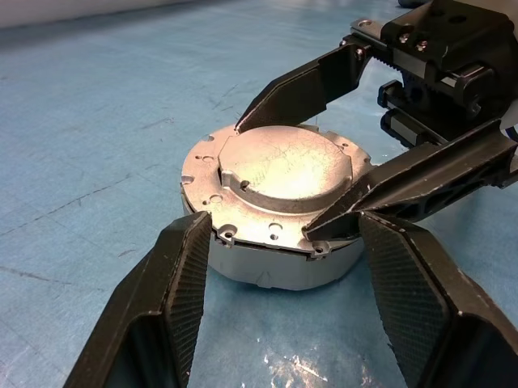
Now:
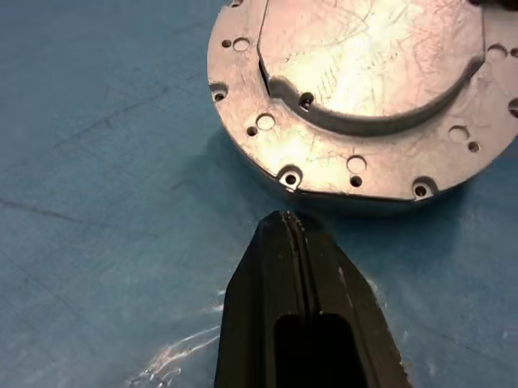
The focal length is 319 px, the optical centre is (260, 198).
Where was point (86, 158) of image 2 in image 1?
[58, 230]
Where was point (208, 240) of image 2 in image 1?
hidden
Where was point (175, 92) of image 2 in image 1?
[134, 178]
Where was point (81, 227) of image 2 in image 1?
[47, 283]
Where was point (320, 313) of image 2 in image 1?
on the gripper
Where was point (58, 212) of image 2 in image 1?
[31, 271]
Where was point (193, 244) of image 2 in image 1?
hidden
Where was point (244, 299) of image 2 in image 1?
on the gripper
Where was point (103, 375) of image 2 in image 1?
out of view
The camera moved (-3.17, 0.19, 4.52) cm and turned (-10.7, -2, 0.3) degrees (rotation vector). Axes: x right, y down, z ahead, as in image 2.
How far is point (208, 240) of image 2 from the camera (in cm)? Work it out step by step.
Same point in image 1: hidden, so can't triangulate
Depth by eye ≈ 10.6 cm
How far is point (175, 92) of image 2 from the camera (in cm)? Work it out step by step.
Same point in image 1: (134, 178)
Lens distortion: small
Corrected for the turn = (134, 178) rotated by (10.7, 2, -0.3) degrees = (143, 118)
Parallax in x = 143 - 175 = -32 px
Pixels from centre = 143 - 260 = -117 px
Depth = (focal length * move right - pixels from centre * move ahead) / parallax = (319 * (-3.17) - (-117) * 4.52) / (-32) = (-1011.23 - (-528.84)) / (-32) = -482.39 / (-32) = 15.1 cm
